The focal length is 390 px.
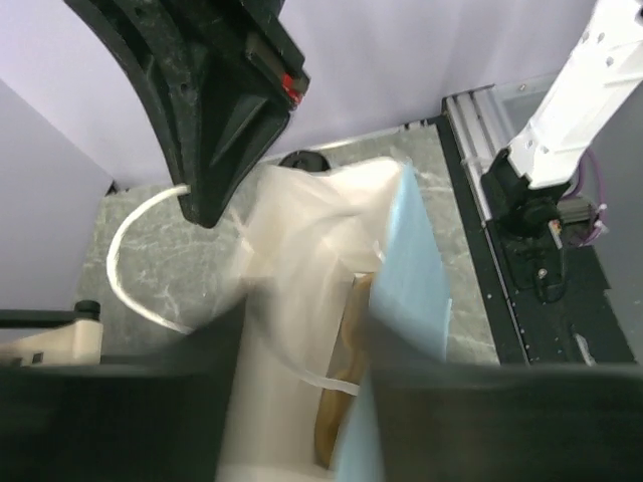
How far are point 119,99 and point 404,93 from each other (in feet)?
1.685

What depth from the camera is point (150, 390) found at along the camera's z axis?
79 millimetres

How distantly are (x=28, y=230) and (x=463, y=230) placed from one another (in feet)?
2.357

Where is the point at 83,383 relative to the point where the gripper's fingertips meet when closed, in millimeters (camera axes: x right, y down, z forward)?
(-29, 3, -92)

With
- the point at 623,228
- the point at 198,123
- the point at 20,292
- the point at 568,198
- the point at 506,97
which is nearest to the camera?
the point at 198,123

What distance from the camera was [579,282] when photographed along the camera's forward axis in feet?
1.717

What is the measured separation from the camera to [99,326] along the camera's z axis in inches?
16.70

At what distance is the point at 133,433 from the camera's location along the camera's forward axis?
7.2 cm

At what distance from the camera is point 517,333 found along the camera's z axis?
51.9 centimetres

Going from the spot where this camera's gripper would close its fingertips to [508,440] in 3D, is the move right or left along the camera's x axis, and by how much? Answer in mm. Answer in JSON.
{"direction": "right", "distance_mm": 31}

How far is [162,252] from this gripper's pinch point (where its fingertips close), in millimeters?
649

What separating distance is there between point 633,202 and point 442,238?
0.882 feet

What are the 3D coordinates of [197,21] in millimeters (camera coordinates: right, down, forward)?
(-48, -87, 152)

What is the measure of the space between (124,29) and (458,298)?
510 millimetres

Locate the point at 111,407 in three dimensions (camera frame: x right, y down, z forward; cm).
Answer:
(-3.5, 2.7, 6.5)

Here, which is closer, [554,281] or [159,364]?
[159,364]

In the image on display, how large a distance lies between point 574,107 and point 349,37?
378mm

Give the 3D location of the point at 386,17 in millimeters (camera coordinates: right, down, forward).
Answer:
(101, -347, 598)

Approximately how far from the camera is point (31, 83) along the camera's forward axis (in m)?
0.651

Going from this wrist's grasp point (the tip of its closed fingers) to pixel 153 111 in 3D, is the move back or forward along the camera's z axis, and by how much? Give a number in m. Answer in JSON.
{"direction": "forward", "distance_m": 0.046}

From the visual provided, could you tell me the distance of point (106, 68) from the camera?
2.092 ft

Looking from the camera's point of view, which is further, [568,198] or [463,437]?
[568,198]

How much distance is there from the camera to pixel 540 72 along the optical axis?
0.702 meters

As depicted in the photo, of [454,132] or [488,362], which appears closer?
[488,362]

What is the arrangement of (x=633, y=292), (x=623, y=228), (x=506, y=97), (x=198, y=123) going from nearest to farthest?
1. (x=198, y=123)
2. (x=633, y=292)
3. (x=623, y=228)
4. (x=506, y=97)

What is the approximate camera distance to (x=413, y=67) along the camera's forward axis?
26.69 inches

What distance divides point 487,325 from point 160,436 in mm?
522
